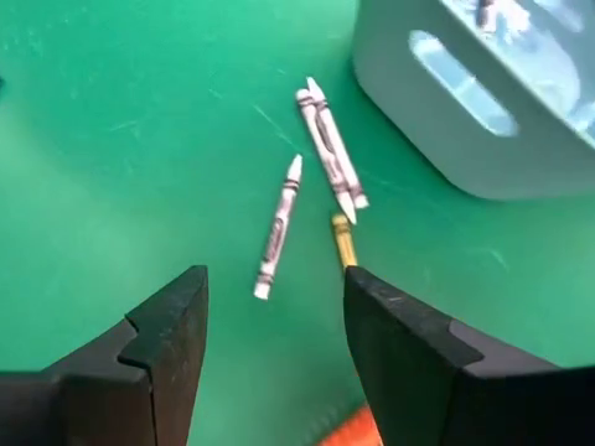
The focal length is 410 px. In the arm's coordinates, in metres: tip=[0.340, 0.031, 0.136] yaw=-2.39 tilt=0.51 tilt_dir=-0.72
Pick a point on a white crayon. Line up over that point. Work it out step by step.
White crayon: pixel (274, 248)
Going straight down, the gripper lands at: (273, 287)
Error right in the image ≈ 0.001 m
Error up in the image ≈ 0.023 m
Image right, in the arm's axes = (cos(yaw), sin(yaw)) = (cos(-2.39), sin(-2.39)) = (-0.731, -0.683)
Image up, in the arm's axes = (-sin(yaw), cos(yaw)) = (0.683, -0.731)
Move = error right × image right + error up × image up = 0.001 × (-0.731, -0.683) + 0.023 × (0.683, -0.731) = (0.015, -0.017) m
Target = tip + move = (0.340, 0.031) + (0.015, -0.017) = (0.355, 0.014) m
Distance to move = √(0.015² + (-0.017)²) = 0.023 m
Already lined up (within 0.02 m)? 0.023 ≥ 0.02, so no
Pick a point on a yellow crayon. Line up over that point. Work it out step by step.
Yellow crayon: pixel (340, 221)
Going straight down, the gripper lands at: (273, 287)
Error right in the image ≈ 0.041 m
Error up in the image ≈ 0.040 m
Image right, in the arm's axes = (cos(yaw), sin(yaw)) = (cos(-2.39), sin(-2.39)) = (-0.731, -0.683)
Image up, in the arm's axes = (-sin(yaw), cos(yaw)) = (0.683, -0.731)
Move = error right × image right + error up × image up = 0.041 × (-0.731, -0.683) + 0.040 × (0.683, -0.731) = (-0.003, -0.057) m
Target = tip + move = (0.340, 0.031) + (-0.003, -0.057) = (0.337, -0.026) m
Distance to move = √((-0.003)² + (-0.057)²) = 0.057 m
Already lined up (within 0.02 m)? 0.057 ≥ 0.02, so no
